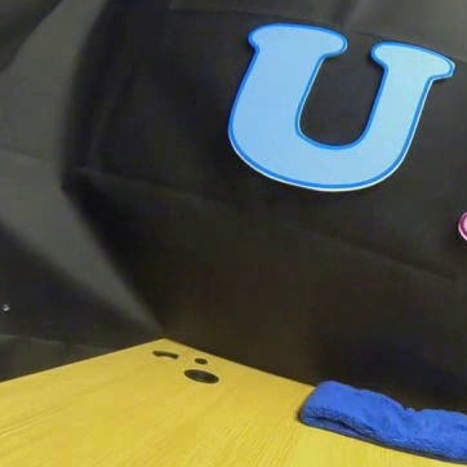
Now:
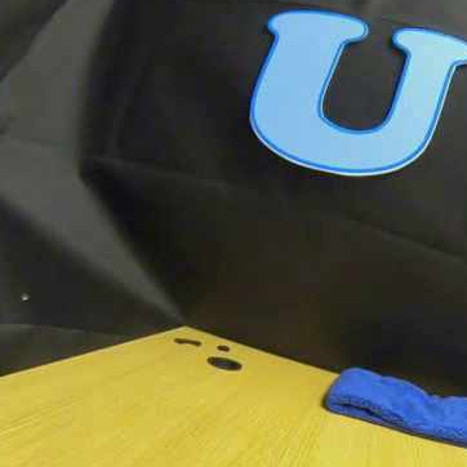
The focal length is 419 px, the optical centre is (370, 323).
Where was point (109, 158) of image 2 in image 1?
[90, 169]
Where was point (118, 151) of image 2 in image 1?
[99, 163]
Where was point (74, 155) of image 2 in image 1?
[56, 166]
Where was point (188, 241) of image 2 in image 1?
[167, 255]
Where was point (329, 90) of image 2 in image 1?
[307, 105]
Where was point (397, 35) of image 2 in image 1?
[376, 49]
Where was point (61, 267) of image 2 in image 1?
[42, 278]
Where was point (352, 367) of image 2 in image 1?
[327, 380]
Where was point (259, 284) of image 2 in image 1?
[236, 298]
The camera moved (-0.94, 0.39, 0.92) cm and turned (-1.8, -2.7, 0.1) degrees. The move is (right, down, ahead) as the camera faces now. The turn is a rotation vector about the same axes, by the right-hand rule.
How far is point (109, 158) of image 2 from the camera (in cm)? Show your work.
Same point in image 1: (90, 169)
Lens distortion: too large to triangulate
Estimated depth ≈ 57.5 cm
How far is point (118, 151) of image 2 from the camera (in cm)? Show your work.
Same point in image 1: (99, 163)
Lens distortion: too large to triangulate
Estimated depth ≈ 57.8 cm
